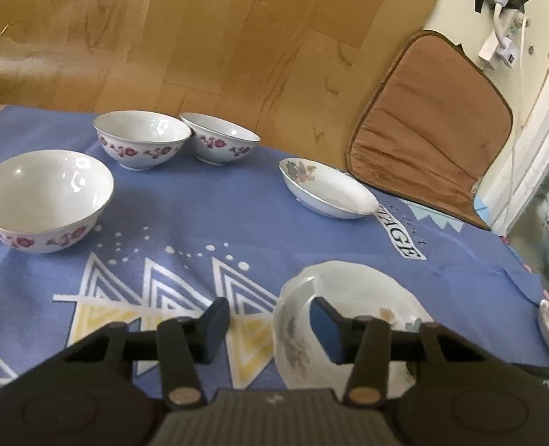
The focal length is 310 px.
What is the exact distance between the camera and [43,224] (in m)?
0.151

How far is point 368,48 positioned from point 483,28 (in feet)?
0.912

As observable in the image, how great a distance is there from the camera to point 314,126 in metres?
0.481

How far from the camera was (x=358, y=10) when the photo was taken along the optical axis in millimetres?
370

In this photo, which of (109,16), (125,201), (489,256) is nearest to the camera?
(125,201)

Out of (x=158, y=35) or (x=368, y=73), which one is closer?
(x=158, y=35)

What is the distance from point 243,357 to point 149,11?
1.461 ft

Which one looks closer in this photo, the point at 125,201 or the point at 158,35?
the point at 125,201

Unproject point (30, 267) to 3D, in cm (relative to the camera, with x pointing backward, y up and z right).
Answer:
(-13.2, -2.4, -14.0)

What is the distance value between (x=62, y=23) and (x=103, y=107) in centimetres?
17.0

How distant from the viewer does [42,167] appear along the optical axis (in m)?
0.159

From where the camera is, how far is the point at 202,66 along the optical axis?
39.6 centimetres

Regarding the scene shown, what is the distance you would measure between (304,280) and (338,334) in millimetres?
77

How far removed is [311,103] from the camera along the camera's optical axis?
462 millimetres

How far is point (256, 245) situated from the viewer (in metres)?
0.226

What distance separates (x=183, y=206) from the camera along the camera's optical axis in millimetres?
232

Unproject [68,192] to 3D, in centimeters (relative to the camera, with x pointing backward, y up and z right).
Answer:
(-16.6, 2.1, -13.5)

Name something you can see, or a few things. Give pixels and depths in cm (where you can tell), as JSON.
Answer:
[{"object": "shallow oval dish", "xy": [328, 195]}, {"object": "bigger bowl", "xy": [44, 199], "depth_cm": 15.7}, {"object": "soft blue cloth", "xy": [193, 207], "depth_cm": 23.8}, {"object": "brown cushion", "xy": [431, 125], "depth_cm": 49.1}]
